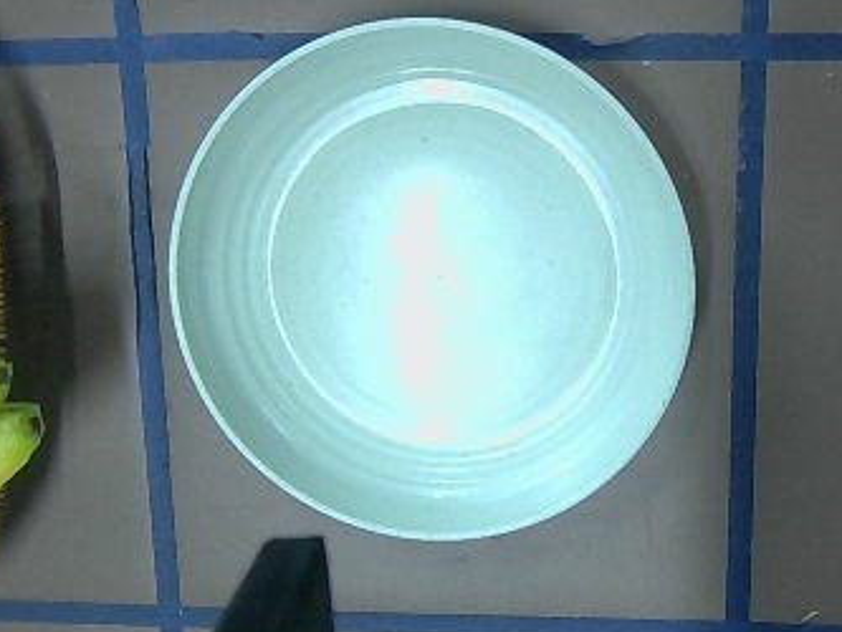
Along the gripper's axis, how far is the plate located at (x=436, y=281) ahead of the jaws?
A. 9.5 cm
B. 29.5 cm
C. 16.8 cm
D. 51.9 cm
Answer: B. 29.5 cm
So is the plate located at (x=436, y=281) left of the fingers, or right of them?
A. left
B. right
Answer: A. left
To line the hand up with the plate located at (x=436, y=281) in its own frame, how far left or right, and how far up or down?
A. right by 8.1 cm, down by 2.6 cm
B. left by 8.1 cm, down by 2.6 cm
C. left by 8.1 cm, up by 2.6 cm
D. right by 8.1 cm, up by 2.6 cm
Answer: B. left by 8.1 cm, down by 2.6 cm
